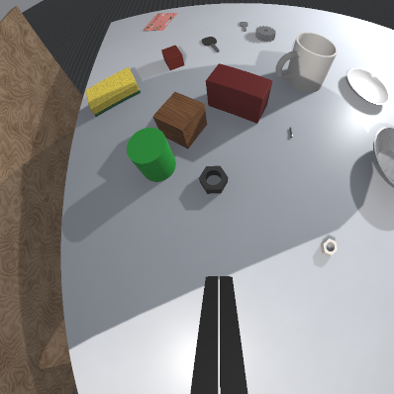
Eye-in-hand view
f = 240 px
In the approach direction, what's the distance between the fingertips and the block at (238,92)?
Approx. 222mm
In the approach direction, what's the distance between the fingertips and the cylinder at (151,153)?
Approx. 164mm
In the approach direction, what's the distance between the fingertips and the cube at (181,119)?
Approx. 205mm
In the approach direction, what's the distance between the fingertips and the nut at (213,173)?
Approx. 202mm
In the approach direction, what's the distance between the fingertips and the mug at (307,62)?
Approx. 251mm
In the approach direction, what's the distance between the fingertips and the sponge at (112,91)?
Approx. 282mm
